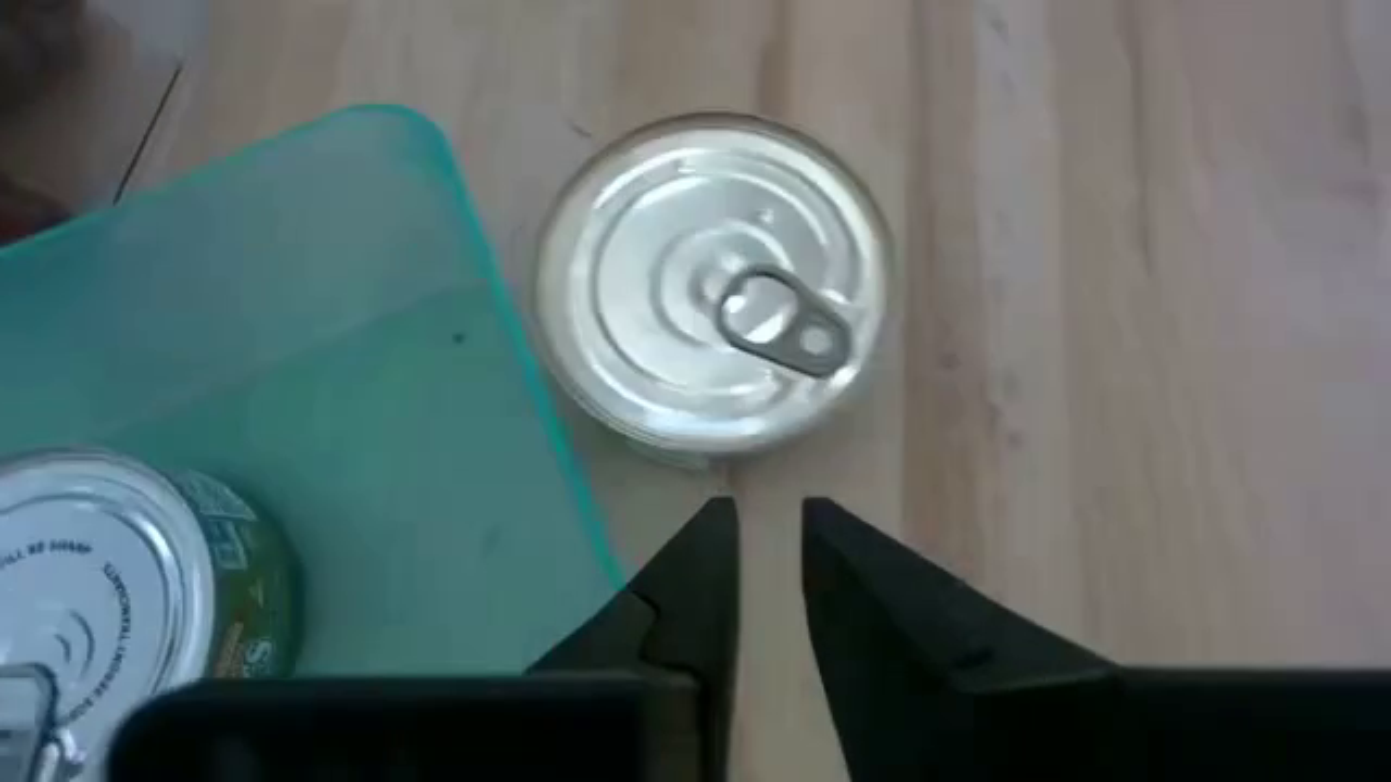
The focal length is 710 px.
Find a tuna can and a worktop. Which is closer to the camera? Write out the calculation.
Tuna can: pixel (713, 283), depth: about 17.1 cm
Worktop: pixel (1131, 326), depth: about 20.5 cm
Depths: 17.1 < 20.5
Closer: tuna can
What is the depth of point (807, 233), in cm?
17.5
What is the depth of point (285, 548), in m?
0.193
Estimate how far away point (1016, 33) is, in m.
0.232
